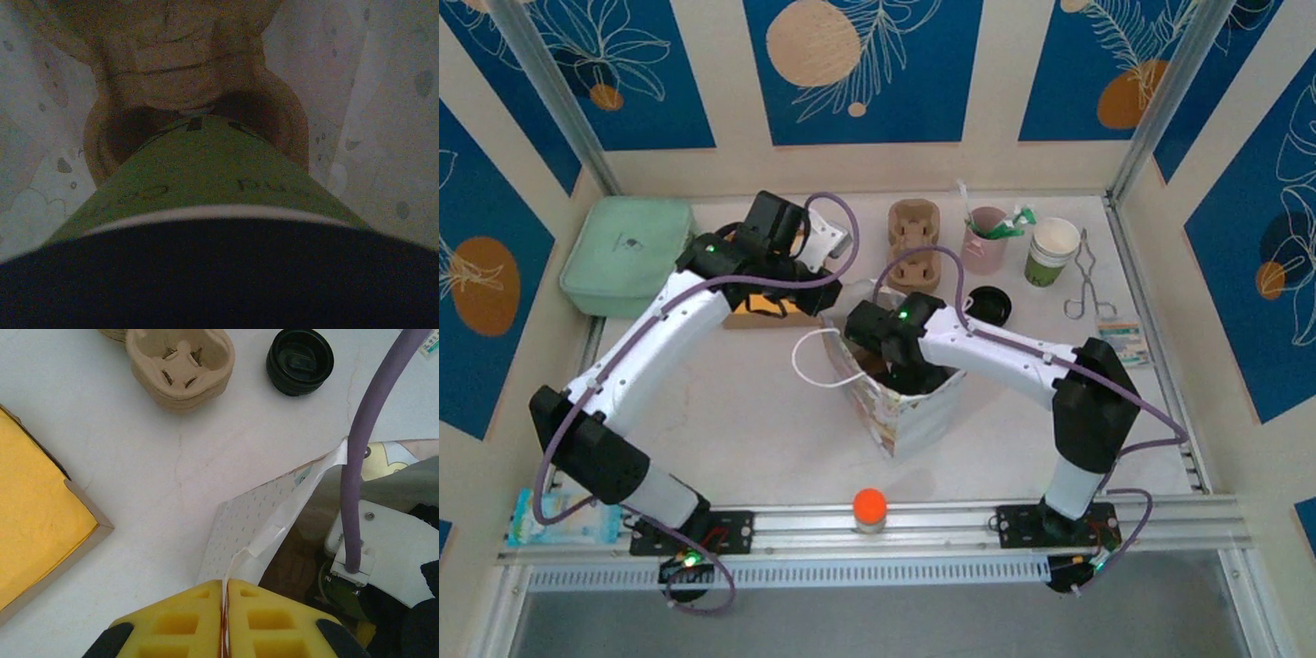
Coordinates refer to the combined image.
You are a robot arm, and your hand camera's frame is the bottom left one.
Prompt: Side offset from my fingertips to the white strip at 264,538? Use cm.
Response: Roughly 1.6 cm right.

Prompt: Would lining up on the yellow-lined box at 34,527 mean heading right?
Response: no

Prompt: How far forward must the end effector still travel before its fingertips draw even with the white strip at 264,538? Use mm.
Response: Around 17 mm to go.

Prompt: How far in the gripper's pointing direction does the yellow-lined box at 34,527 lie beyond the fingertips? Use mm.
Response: 172 mm forward.

